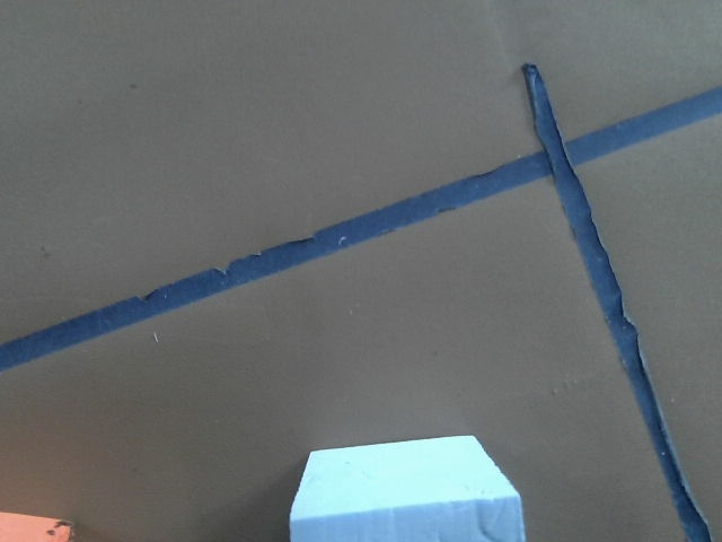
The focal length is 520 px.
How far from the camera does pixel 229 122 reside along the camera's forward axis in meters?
0.199

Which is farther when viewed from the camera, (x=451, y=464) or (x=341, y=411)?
(x=341, y=411)

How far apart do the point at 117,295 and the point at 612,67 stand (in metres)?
0.206

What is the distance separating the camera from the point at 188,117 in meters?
0.199

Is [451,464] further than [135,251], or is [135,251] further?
[135,251]

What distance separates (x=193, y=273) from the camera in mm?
198

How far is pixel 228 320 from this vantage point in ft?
0.646

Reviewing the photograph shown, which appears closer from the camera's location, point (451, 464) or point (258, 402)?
point (451, 464)

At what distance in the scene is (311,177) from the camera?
198mm

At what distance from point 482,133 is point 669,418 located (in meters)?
0.128

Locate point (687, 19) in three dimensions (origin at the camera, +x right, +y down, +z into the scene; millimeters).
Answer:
(125, -98, 200)

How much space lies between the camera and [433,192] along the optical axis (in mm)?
198

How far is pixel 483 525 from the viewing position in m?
0.138

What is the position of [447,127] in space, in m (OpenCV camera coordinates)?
(0.032, -0.056, 0.199)

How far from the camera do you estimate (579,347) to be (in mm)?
197

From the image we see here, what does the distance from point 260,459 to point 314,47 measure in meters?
0.156

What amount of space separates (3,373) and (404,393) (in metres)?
0.151

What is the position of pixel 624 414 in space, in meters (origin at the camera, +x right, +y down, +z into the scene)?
(0.098, 0.053, 0.196)

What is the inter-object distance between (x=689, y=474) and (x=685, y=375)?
3.7cm

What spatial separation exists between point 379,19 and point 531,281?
11.5cm

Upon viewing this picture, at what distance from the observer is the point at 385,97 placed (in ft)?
0.654
